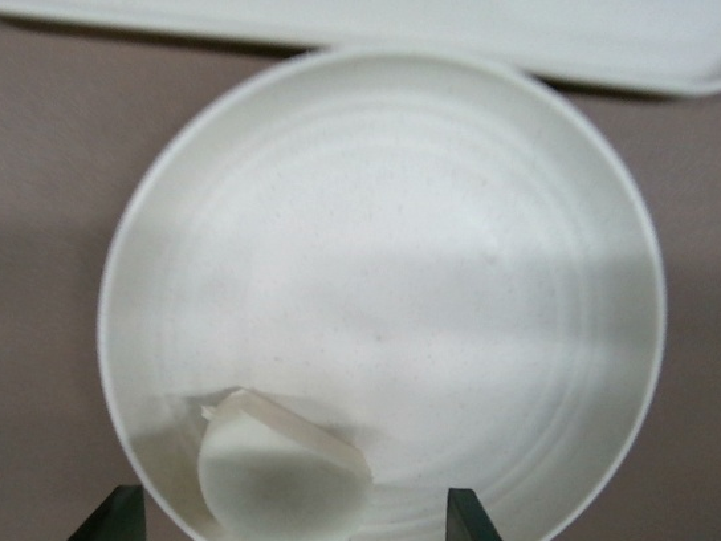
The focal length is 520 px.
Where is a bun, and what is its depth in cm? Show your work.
Position in the image: (280, 485)
Edge pixels: (202, 441), (359, 525)
Size in pixels = sqrt((359 - 202)^2 + (525 - 441)^2) = 178 px
Actual size: about 6.7 cm
Depth = focal length * actual size / size in pixels = 520 * 6.7 / 178 = 19.6 cm
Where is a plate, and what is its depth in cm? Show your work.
Position in the image: (430, 267)
Edge pixels: (101, 295), (662, 359)
Size in pixels = sqrt((662 - 101)^2 + (359 - 295)^2) = 565 px
Actual size: about 20.5 cm
Depth = focal length * actual size / size in pixels = 520 * 20.5 / 565 = 18.9 cm
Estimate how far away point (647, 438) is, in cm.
22.2
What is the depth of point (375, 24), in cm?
17.7
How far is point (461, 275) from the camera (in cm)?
19.7
